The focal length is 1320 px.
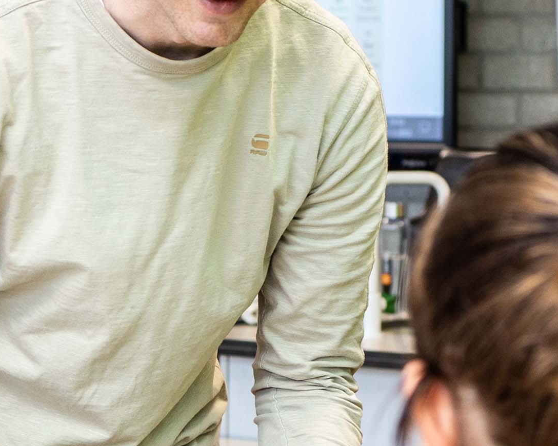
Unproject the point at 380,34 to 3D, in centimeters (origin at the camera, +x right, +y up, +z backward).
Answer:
(24, 45, -317)

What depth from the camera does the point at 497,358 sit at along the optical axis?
70 cm

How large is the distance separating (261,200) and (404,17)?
71.4 inches

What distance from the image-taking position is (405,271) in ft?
10.2

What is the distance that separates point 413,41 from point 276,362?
5.82 feet

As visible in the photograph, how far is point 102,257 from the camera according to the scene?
1.32 meters

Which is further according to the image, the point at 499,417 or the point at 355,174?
the point at 355,174

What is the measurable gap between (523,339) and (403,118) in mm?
2525

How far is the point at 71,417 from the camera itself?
1352 mm

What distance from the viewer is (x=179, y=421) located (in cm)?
145

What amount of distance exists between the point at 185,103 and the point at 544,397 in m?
0.74

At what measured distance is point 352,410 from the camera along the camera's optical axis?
1500 millimetres

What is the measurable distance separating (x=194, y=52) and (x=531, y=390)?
2.56ft

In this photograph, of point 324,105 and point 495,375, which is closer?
point 495,375

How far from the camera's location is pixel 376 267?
3121 millimetres

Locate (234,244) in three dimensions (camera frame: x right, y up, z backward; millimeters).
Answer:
(-48, -23, -1420)

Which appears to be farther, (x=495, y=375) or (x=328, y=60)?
(x=328, y=60)

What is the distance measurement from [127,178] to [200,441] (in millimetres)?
332

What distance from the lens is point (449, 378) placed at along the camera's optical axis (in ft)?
2.46

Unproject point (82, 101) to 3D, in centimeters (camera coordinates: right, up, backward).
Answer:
(-20, 12, -133)

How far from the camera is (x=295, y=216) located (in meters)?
1.48
